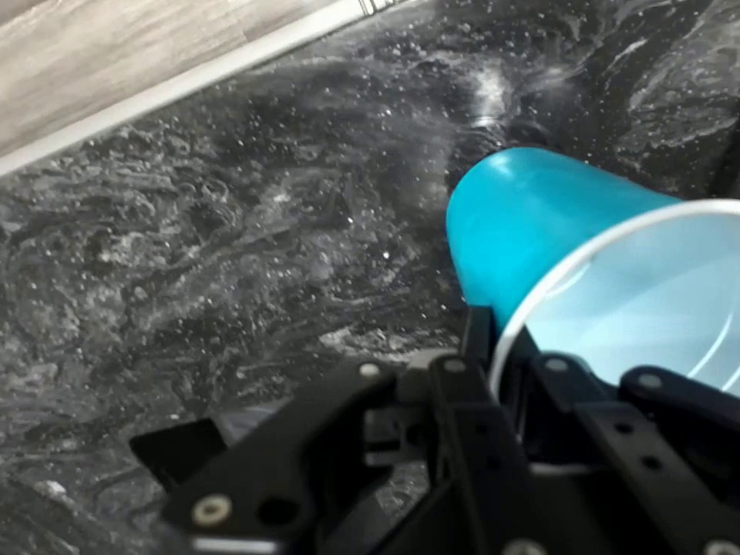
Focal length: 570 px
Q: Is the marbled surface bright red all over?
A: No, the marbled surface is black and grey with white swirls and specks.
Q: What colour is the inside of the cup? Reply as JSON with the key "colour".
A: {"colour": "white"}
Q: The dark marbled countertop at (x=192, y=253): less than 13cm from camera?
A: no
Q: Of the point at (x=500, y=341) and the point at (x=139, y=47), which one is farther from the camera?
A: the point at (x=139, y=47)
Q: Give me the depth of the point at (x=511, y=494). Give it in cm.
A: about 8cm
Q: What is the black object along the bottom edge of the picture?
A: It is a robotic gripper with jointed black parts.
